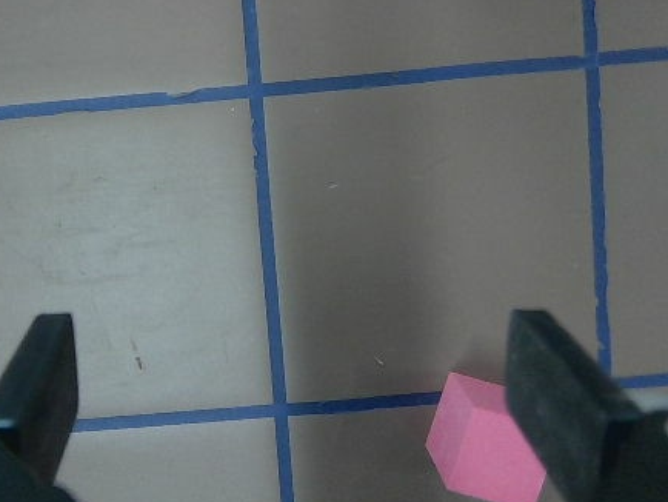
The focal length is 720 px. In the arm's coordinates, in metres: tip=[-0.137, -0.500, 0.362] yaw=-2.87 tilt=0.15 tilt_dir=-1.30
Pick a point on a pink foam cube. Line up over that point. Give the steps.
Pink foam cube: at (485, 458)
Going straight down, the gripper lands at: (266, 177)
Gap right in the image ≈ 0.141 m
Gap up in the image ≈ -0.182 m
Image right, in the arm's axes = (cos(yaw), sin(yaw)) = (cos(-2.87), sin(-2.87)) = (-0.963, -0.268)
Image up, in the arm's axes = (-sin(yaw), cos(yaw)) = (0.268, -0.963)
Move = gap right · image right + gap up · image up = 0.141 · (-0.963, -0.268) + (-0.182) · (0.268, -0.963) = (-0.185, 0.137) m
Target = tip + move = (-0.137, -0.500) + (-0.185, 0.137) = (-0.322, -0.363) m
Distance to move = √((-0.185)² + 0.137²) = 0.230 m
Lined up already (within 0.02 m)? 0.230 ≥ 0.02, so no
